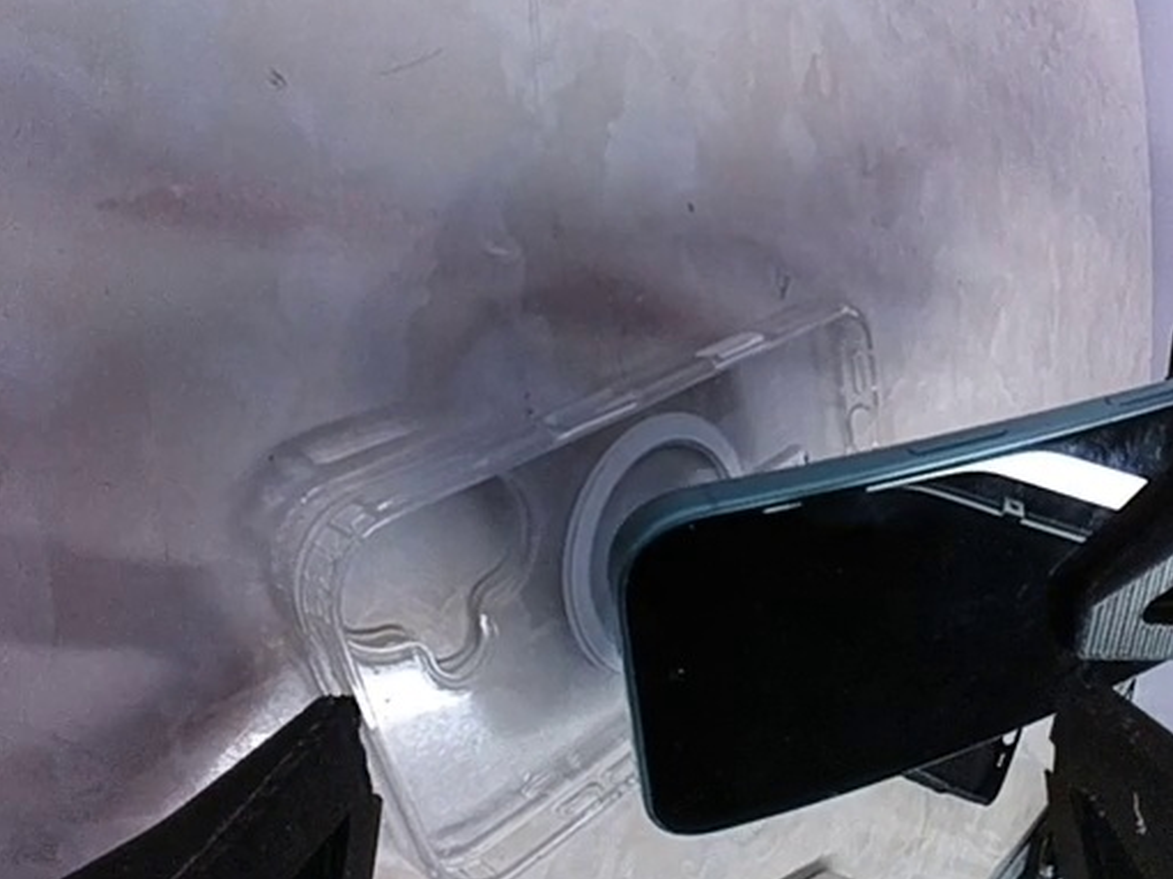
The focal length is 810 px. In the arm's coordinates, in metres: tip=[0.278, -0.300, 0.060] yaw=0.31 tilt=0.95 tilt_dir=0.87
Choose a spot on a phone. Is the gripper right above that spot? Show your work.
Phone: at (882, 640)
Where the gripper would land: (469, 643)
Offset right in the image ~ 0.039 m
Offset up in the image ~ 0.002 m
Image right, in the arm's axes = (cos(yaw), sin(yaw)) = (cos(0.31), sin(0.31)) = (0.952, 0.305)
Image up, in the arm's axes = (-sin(yaw), cos(yaw)) = (-0.305, 0.952)
Move = offset right * image right + offset up * image up = 0.039 * (0.952, 0.305) + 0.002 * (-0.305, 0.952) = (0.037, 0.014) m
Target = tip + move = (0.278, -0.300) + (0.037, 0.014) = (0.315, -0.286) m
Distance to move = sqrt(0.037**2 + 0.014**2) = 0.040 m
Lined up (within 0.02 m)? 0.040 >= 0.02, so no
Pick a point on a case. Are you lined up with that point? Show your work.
Case: at (491, 548)
Where the gripper would land: (469, 643)
Offset right in the image ~ 0.005 m
Offset up in the image ~ 0.016 m
Image right, in the arm's axes = (cos(yaw), sin(yaw)) = (cos(0.31), sin(0.31)) = (0.952, 0.305)
Image up, in the arm's axes = (-sin(yaw), cos(yaw)) = (-0.305, 0.952)
Move = offset right * image right + offset up * image up = 0.005 * (0.952, 0.305) + 0.016 * (-0.305, 0.952) = (0.000, 0.017) m
Target = tip + move = (0.278, -0.300) + (0.000, 0.017) = (0.278, -0.283) m
Distance to move = sqrt(0.000**2 + 0.017**2) = 0.017 m
Lined up (within 0.02 m)? 0.017 < 0.02, so yes
